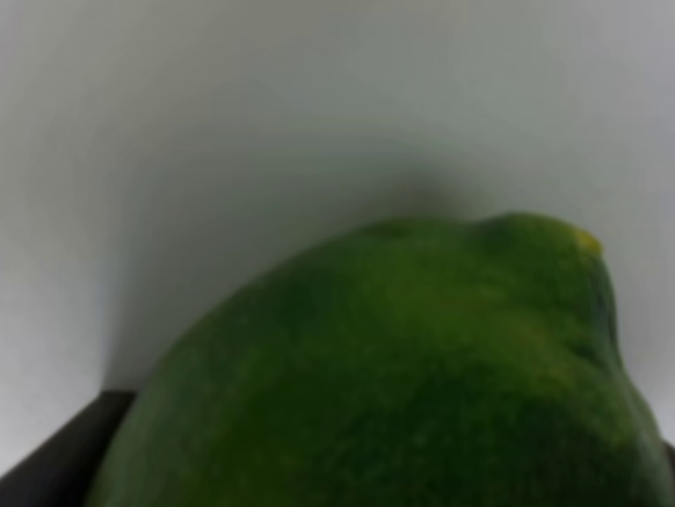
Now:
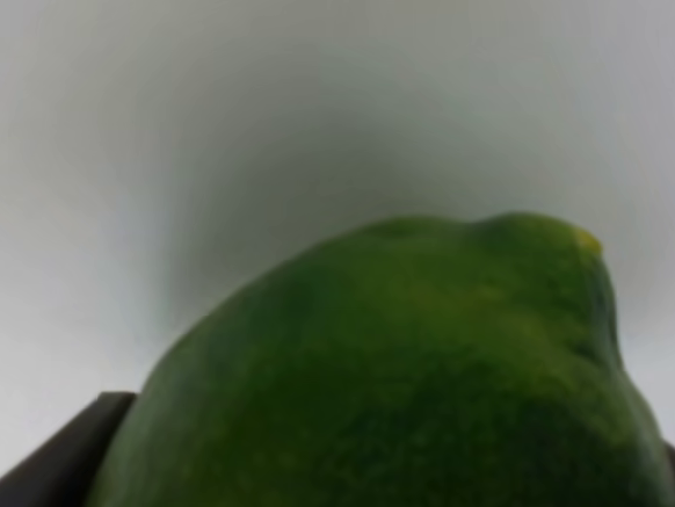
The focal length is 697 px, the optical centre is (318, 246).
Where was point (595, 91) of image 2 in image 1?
[544, 106]
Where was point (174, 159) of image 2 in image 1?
[93, 249]
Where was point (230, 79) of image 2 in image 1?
[133, 156]
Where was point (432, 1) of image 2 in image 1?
[337, 38]
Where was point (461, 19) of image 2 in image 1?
[374, 52]
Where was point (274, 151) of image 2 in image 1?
[199, 224]
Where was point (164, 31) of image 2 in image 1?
[49, 117]
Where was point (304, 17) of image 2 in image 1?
[199, 78]
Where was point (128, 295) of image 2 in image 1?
[77, 397]
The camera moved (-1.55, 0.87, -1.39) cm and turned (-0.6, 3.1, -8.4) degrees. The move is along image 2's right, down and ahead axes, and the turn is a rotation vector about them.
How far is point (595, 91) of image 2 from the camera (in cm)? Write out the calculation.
Same point in image 1: (544, 106)
Lens distortion: small
With the camera's turn undone = (544, 106) rotated by (0.6, -3.1, 8.4) degrees = (522, 132)
Parallax in x = 522 - 595 = -73 px
Pixels from centre = 522 - 318 = 204 px
Depth = (focal length * move right - pixels from centre * move ahead) / parallax = (697 * (-1.55) - 204 * (-1.39)) / (-73) = (-1080.35 - (-283.56)) / (-73) = -796.79 / (-73) = 10.9 cm
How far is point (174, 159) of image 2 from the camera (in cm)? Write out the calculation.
Same point in image 1: (93, 249)
Lens distortion: small
With the camera's turn undone = (93, 249) rotated by (0.6, -3.1, 8.4) degrees = (53, 205)
Parallax in x = 53 - 174 = -121 px
Pixels from centre = 53 - 318 = -265 px
Depth = (focal length * move right - pixels from centre * move ahead) / parallax = (697 * (-1.55) - (-265) * (-1.39)) / (-121) = (-1080.35 - 368.35) / (-121) = -1448.7 / (-121) = 12.0 cm
